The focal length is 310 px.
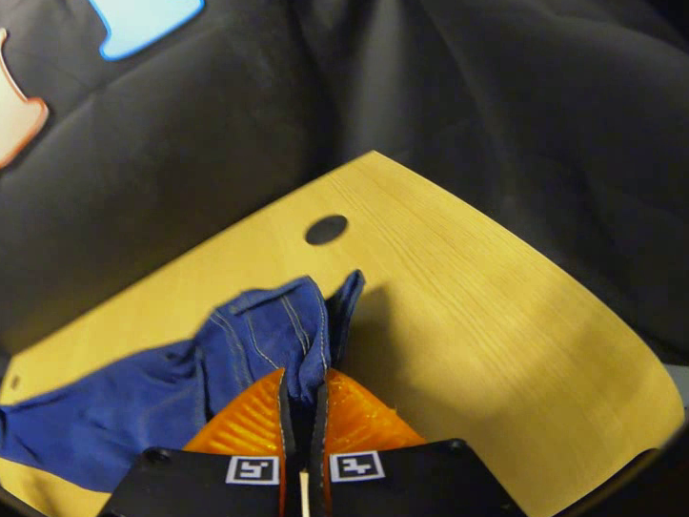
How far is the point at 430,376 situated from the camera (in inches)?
7.69

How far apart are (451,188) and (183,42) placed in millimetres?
583

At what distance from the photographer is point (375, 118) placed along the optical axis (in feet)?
1.597

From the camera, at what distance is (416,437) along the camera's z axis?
83 millimetres

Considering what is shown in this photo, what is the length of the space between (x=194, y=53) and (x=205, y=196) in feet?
0.828

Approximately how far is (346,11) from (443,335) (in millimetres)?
532

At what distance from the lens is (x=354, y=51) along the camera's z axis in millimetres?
402

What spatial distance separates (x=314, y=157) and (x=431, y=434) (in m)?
0.457

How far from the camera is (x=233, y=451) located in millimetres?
72

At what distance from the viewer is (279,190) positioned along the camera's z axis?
1.587ft

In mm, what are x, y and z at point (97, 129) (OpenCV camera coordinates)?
(-345, -206, 293)

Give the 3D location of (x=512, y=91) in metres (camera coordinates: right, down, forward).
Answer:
(0.312, -0.321, 0.408)

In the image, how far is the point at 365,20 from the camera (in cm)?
36.4

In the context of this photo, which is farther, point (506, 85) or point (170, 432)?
point (506, 85)

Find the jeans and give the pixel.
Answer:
[265,331]

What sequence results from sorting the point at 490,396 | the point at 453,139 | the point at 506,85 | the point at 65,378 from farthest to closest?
1. the point at 453,139
2. the point at 506,85
3. the point at 65,378
4. the point at 490,396

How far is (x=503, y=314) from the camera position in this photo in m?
0.206

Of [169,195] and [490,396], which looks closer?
[490,396]
